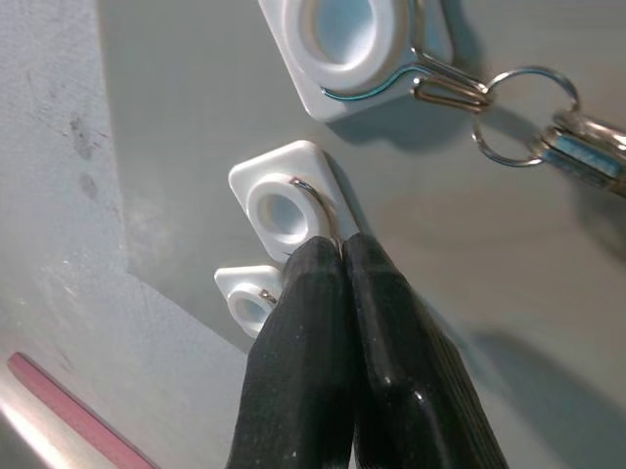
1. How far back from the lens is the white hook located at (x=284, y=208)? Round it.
14 centimetres
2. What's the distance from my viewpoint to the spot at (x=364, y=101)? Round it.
10 centimetres
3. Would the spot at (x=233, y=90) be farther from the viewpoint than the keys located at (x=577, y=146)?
Yes
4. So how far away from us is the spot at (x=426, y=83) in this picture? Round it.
8 centimetres
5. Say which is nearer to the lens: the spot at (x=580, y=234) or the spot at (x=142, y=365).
The spot at (x=580, y=234)
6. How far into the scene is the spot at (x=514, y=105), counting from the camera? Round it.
9 centimetres
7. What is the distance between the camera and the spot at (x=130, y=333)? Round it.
32 centimetres
